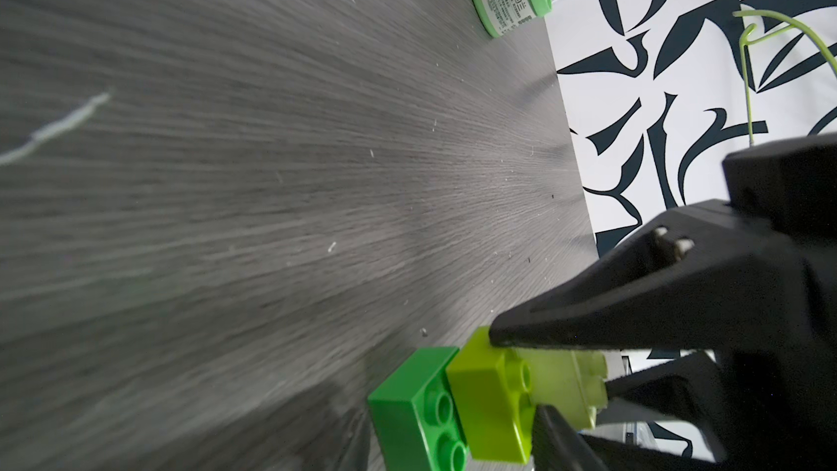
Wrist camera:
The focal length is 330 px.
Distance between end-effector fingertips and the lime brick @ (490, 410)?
The Euclidean distance from the gripper fingertips to the lime brick @ (490, 410) is 0.015 metres.
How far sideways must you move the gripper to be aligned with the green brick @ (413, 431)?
Relative to the jaws, the side-to-side position of the green brick @ (413, 431) is 0.009 metres to the left.
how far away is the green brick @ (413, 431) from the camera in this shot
The green brick @ (413, 431) has a depth from the camera of 0.094 metres.
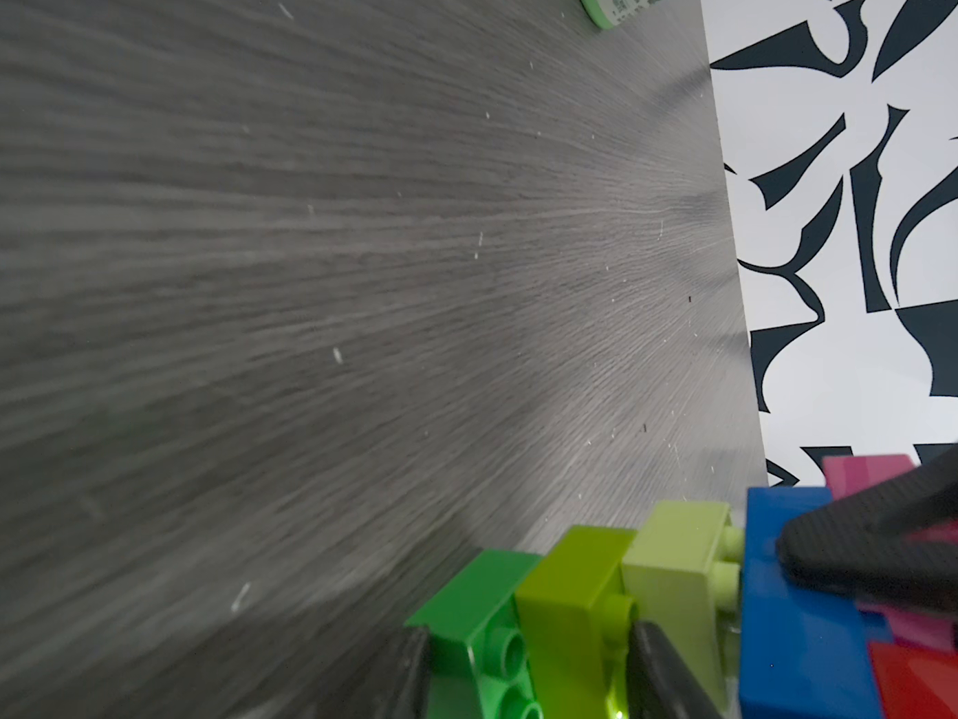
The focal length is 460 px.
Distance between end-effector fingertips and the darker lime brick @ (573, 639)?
The Euclidean distance from the gripper fingertips to the darker lime brick @ (573, 639) is 0.019 metres.
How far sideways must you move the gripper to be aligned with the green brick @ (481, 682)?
Relative to the jaws, the side-to-side position of the green brick @ (481, 682) is 0.006 metres to the left.
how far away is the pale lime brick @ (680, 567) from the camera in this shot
The pale lime brick @ (680, 567) has a depth from the camera of 0.085 metres.
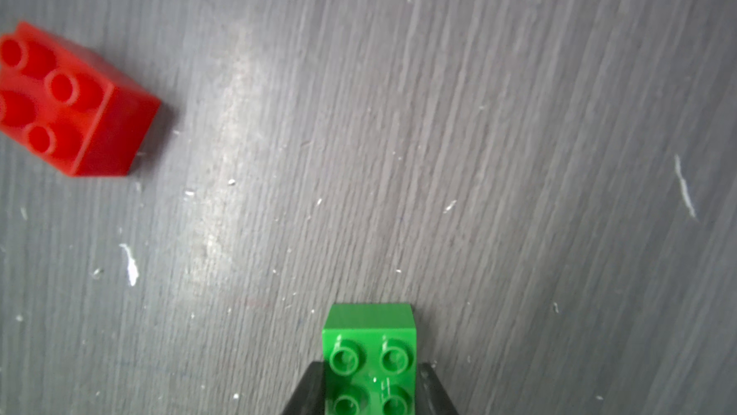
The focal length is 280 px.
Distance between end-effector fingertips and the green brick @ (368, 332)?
The Euclidean distance from the gripper fingertips to the green brick @ (368, 332) is 0.018 metres.
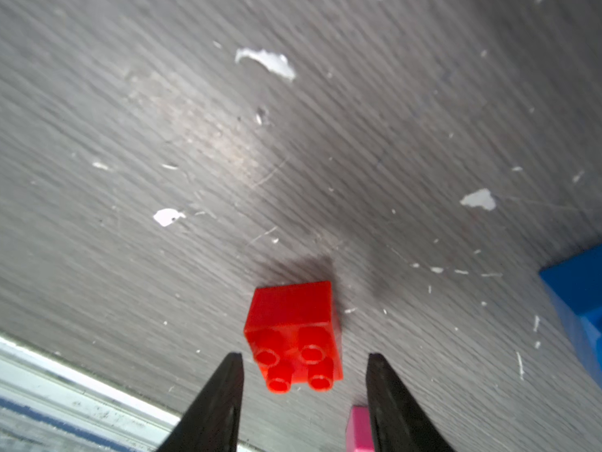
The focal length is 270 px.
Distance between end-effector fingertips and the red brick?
The Euclidean distance from the gripper fingertips to the red brick is 0.017 metres.
